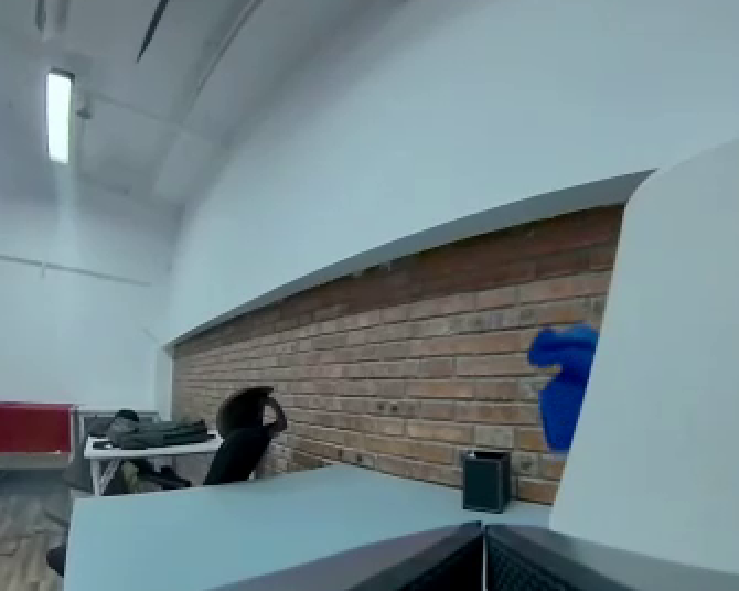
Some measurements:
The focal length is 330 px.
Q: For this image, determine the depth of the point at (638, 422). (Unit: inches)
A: Depth: 3.2 in.
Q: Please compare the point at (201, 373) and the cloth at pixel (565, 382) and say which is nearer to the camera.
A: It's the cloth at pixel (565, 382).
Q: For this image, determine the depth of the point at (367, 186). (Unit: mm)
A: The camera is 1124 mm from the point at (367, 186).
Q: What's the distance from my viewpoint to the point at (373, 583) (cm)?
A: Approximately 6.2 cm.
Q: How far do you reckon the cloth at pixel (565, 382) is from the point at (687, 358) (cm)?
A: Straight line: 18.6 cm.
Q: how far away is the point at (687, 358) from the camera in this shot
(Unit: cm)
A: Its depth is about 7.1 cm.
